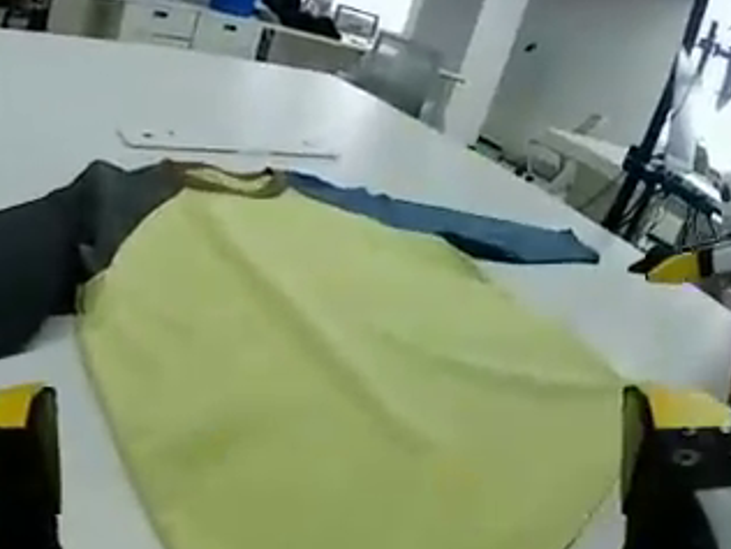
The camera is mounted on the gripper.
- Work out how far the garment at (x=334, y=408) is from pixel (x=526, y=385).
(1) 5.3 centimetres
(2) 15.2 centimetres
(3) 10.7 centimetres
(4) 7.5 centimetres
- 2
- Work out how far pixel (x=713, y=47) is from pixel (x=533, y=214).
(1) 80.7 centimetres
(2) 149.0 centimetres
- 2
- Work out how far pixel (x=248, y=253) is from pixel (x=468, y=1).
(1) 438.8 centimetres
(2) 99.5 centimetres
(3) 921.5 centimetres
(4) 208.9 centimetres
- 1
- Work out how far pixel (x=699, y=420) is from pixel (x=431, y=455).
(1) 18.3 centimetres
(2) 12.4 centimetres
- 1
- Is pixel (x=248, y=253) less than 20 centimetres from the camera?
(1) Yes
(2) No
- 2
